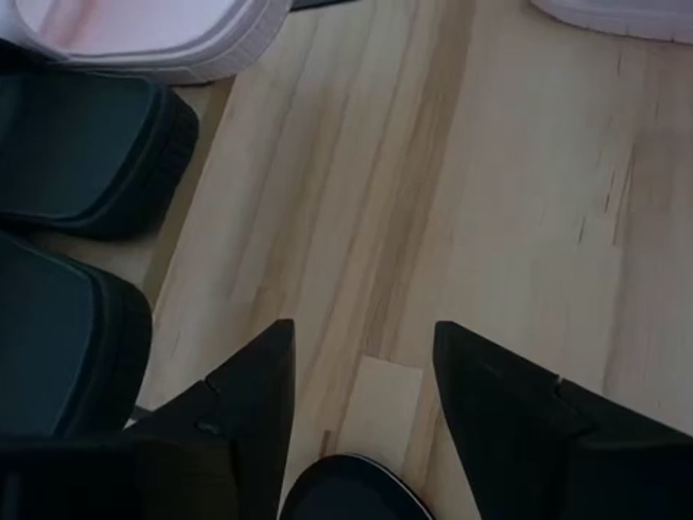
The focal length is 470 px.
I need to know which is nearer the camera, point [458, 259] or point [264, 41].
It's point [264, 41].
I need to know which is nearer the camera, point [237, 137] or point [501, 269].
It's point [501, 269].
I need to know which is nearer the camera, point [344, 152] or point [686, 65].
It's point [686, 65].
